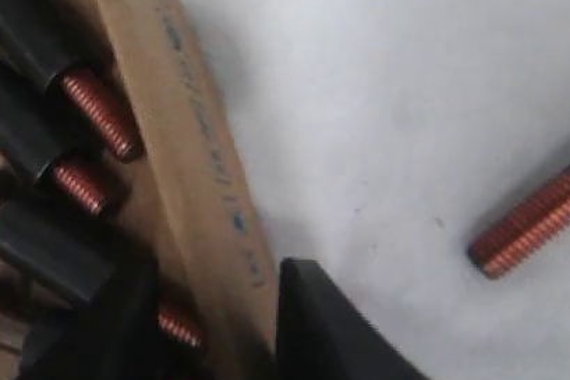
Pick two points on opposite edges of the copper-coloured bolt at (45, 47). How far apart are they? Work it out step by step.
True span ~ 1.6 cm
Edges: (22, 69), (70, 26)
Span in pixels = sqrt((70 - 22)**2 + (69 - 26)**2) = 64 px
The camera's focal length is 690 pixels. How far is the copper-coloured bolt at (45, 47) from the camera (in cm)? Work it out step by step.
Distance = focal length * true span / span in pixels = 690 * 1.6 / 64 = 17.2 cm
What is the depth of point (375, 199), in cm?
16.1
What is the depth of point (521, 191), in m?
0.152
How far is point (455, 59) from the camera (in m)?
0.160
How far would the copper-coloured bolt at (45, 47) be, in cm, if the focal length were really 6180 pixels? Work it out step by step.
Distance = focal length * true span / span in pixels = 6180 * 1.6 / 64 = 154.5 cm
